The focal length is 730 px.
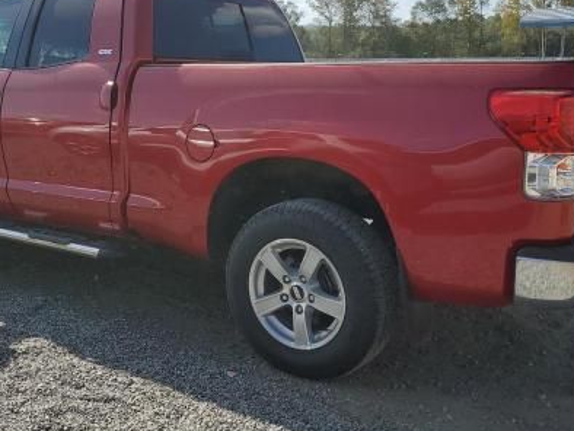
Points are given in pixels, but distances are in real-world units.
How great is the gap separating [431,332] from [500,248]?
1.33 m

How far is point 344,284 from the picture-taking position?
3188 millimetres

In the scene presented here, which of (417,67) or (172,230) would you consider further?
(172,230)

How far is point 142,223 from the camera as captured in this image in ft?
12.6

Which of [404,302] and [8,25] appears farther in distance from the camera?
[8,25]

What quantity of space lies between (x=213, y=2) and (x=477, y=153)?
7.56ft

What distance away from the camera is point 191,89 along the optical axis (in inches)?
138

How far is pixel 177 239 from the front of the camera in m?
3.76

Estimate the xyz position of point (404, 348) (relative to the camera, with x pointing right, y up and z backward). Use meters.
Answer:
(0.61, -0.69, -3.88)

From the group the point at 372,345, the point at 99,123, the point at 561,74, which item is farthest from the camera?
the point at 99,123

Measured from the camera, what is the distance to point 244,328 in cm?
353

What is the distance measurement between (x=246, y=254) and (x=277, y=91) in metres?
0.77

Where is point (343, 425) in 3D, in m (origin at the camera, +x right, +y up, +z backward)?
(0.23, -0.86, -3.05)

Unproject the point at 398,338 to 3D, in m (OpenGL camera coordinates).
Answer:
(0.59, -0.65, -3.96)

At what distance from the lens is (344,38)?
6215 centimetres

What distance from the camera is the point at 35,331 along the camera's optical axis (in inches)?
151

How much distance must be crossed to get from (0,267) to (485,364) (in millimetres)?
3247

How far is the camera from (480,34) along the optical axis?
2711 inches

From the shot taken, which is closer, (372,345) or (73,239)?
(372,345)

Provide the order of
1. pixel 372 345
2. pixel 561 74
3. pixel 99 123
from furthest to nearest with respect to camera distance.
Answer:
pixel 99 123, pixel 372 345, pixel 561 74

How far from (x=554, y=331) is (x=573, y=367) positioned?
443mm

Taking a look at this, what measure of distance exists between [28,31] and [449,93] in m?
2.74

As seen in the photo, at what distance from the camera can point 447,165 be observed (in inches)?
113
